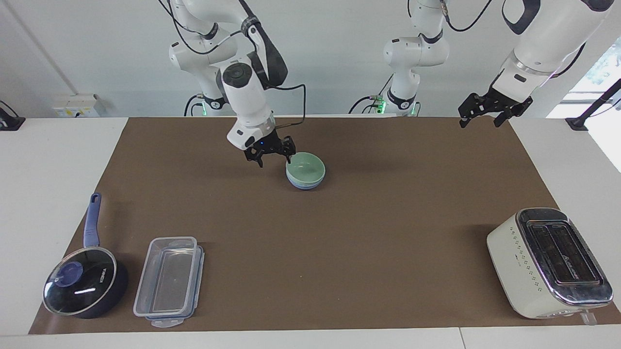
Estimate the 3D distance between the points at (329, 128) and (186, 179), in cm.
58.0
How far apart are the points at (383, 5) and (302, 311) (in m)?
1.456
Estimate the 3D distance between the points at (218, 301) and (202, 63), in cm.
83.2
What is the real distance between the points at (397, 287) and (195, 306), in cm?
56.3
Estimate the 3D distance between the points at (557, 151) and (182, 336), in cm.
146.1
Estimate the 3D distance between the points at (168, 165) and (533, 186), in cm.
132.5
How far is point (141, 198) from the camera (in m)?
1.006
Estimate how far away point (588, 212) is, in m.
1.018
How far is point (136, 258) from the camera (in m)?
0.885
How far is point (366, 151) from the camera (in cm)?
114.8
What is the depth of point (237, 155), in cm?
112.3
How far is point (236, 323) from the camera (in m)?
0.790
